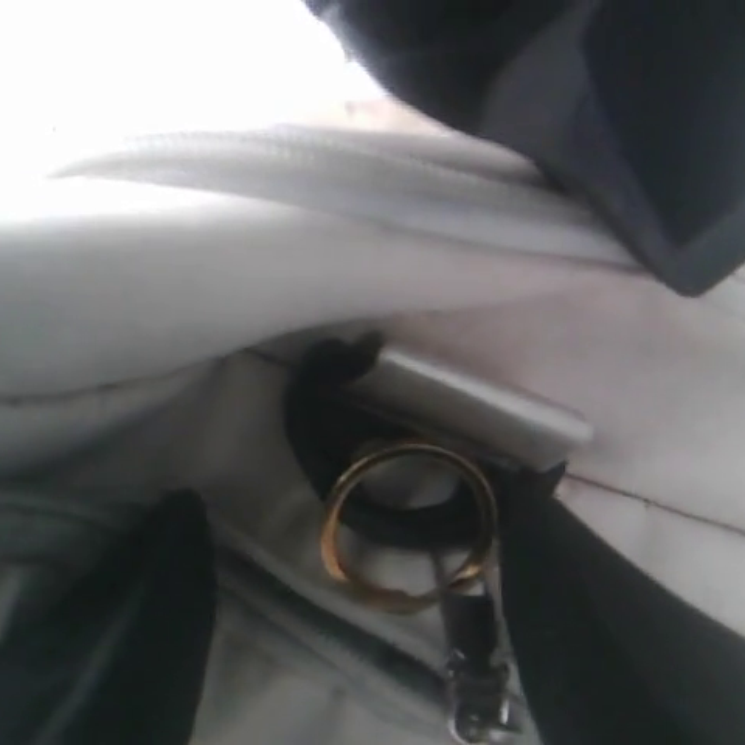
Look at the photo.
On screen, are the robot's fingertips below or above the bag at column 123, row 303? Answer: below
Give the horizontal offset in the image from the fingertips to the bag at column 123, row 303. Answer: 27 millimetres left
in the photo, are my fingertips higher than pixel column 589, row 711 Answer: yes
